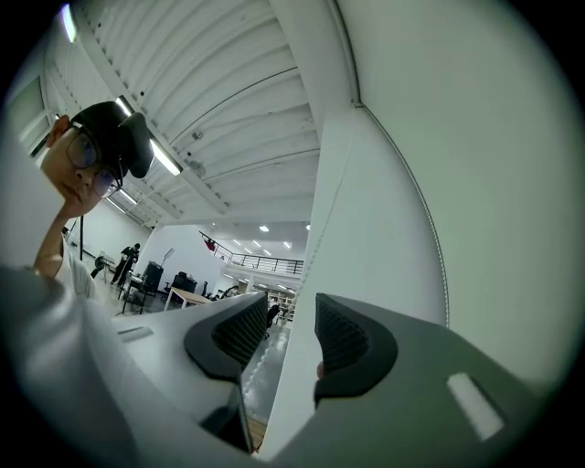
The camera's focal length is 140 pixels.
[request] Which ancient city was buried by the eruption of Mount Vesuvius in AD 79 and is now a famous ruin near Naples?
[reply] Pompeii
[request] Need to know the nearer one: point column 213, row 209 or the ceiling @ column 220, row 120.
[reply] The ceiling @ column 220, row 120.
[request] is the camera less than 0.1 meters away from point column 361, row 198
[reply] No.
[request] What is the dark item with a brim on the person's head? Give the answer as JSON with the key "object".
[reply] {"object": "cap"}
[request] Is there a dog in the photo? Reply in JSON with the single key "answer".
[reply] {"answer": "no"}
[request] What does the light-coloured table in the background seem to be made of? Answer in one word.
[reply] Wood
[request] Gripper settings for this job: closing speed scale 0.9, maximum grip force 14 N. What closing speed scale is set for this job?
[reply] The closing speed scale is set to 0.9.
